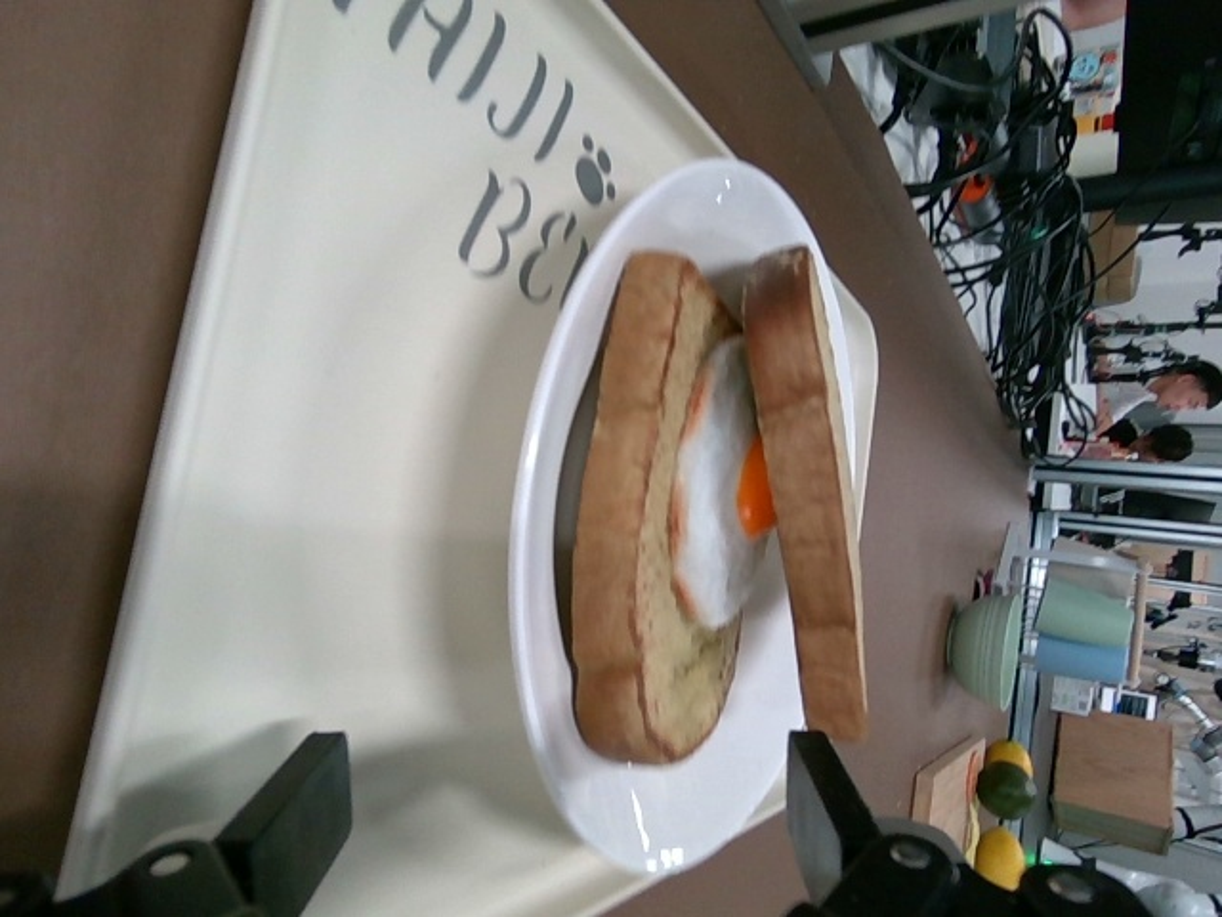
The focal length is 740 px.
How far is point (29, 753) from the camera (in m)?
0.12
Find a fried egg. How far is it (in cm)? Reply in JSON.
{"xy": [722, 503], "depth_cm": 22.3}
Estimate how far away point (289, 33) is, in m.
0.14
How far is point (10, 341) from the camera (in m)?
0.11
